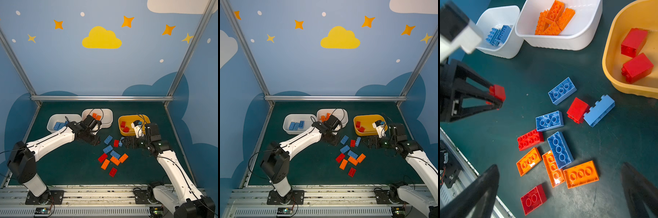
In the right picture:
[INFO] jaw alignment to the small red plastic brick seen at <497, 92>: 10.5 cm to the left; 0.8 cm up
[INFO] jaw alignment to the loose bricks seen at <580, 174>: 5.0 cm to the right; 13.8 cm down
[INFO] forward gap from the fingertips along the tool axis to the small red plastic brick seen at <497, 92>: 14.1 cm
